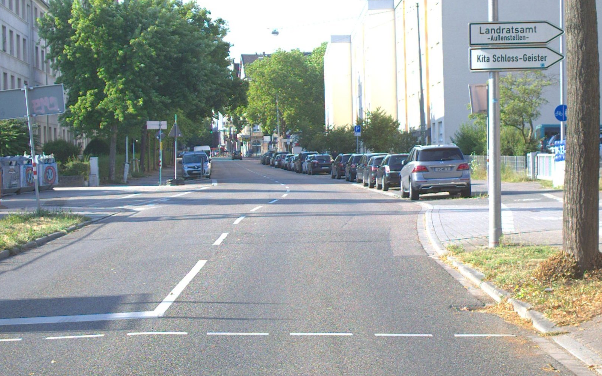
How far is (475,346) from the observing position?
34.4ft

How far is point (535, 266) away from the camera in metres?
15.6

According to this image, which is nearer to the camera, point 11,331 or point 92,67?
point 11,331

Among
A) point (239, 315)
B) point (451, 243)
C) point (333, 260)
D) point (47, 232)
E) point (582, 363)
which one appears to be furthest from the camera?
point (47, 232)

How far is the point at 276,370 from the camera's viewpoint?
9220mm

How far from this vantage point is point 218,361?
9.63m

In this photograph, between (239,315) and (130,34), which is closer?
(239,315)

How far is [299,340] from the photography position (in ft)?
35.0

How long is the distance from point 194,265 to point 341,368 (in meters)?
8.27

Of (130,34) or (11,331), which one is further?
(130,34)

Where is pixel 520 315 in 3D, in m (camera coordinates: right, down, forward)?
(2.08, 1.20, 12.23)

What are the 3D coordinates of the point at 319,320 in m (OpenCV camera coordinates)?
(0.17, 1.22, 11.88)

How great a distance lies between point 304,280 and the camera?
15.6 meters

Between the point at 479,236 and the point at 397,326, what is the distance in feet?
31.8

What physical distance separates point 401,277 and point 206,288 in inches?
102

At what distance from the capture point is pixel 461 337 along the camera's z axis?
10914mm

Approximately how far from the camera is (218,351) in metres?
10.1

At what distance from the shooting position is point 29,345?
1067cm

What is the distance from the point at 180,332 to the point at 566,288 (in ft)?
12.9

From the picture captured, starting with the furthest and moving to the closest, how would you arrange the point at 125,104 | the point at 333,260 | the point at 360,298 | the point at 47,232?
the point at 125,104
the point at 47,232
the point at 333,260
the point at 360,298

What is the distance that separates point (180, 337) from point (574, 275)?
435cm

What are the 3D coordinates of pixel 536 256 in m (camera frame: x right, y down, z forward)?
(3.02, 0.88, 16.53)

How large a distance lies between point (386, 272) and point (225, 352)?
653 centimetres
